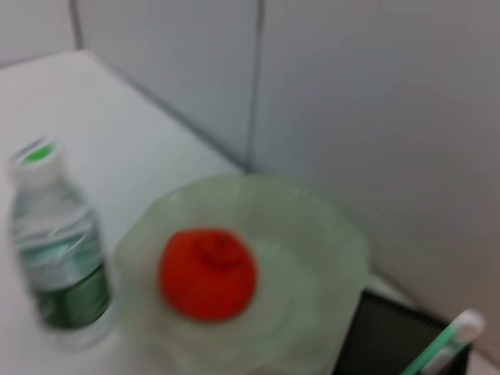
gripper opening for the orange at (x=208, y=273): 8.1 centimetres
the plate at (x=312, y=258) distance from lens: 45.3 centimetres
the orange at (x=208, y=273) to the bottle at (x=58, y=250) straight line: 12.1 centimetres
the orange at (x=208, y=273) depth from viewpoint: 38.9 centimetres
distance camera to the bottle at (x=58, y=250): 31.8 centimetres
